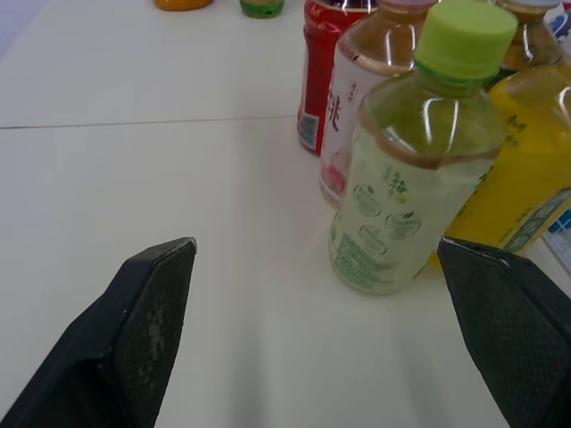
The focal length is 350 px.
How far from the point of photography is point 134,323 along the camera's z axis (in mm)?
63

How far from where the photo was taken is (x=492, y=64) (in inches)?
4.74

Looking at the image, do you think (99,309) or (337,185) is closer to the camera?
(99,309)

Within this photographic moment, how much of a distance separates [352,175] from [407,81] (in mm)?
48

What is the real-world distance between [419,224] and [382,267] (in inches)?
1.57

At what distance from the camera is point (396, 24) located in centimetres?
17.8

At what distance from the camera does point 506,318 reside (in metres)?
0.071

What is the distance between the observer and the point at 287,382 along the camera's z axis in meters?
0.184

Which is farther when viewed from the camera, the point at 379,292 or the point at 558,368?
the point at 379,292

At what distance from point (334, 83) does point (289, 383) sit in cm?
17.1

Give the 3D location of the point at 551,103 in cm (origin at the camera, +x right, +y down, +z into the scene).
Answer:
(11.3, -4.7, 14.9)

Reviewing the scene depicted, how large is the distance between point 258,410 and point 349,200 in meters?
0.116

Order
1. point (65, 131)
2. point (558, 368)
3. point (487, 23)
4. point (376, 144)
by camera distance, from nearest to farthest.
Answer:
1. point (558, 368)
2. point (487, 23)
3. point (376, 144)
4. point (65, 131)

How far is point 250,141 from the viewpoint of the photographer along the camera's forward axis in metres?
0.314

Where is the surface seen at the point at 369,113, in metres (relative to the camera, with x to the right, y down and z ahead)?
(0.036, -0.043, 0.151)

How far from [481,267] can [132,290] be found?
0.249ft

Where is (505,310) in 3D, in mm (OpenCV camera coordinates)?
(45, 20, 72)

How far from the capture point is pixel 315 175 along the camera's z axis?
11.45 inches

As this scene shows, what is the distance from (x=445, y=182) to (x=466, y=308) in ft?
0.226

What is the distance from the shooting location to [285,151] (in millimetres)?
308

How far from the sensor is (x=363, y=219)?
0.175 m

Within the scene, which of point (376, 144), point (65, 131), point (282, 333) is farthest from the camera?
point (65, 131)
